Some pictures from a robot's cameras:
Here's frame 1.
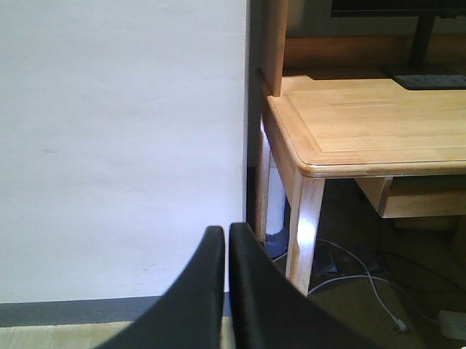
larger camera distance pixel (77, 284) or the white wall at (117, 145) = Pixel (77, 284)
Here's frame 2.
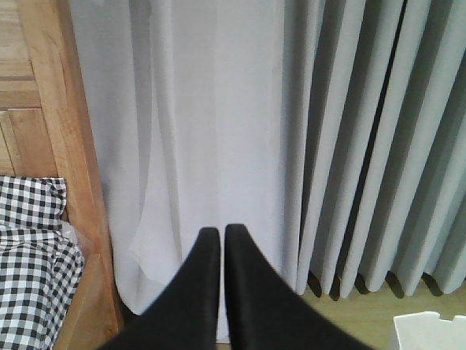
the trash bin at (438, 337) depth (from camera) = 0.712 m
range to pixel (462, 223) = 1.191 m
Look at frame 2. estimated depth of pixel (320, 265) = 1.273 m
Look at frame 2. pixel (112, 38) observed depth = 0.781 m
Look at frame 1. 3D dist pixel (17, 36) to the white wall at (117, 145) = 0.291 m
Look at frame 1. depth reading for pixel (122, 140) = 0.830 m
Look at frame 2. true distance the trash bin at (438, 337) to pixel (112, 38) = 0.826 m
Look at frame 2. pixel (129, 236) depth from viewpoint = 0.938 m
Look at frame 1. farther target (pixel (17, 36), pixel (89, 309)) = Pixel (89, 309)
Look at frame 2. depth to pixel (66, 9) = 0.640 m
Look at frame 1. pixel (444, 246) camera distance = 1.433 m
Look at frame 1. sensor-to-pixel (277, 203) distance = 1.225 m
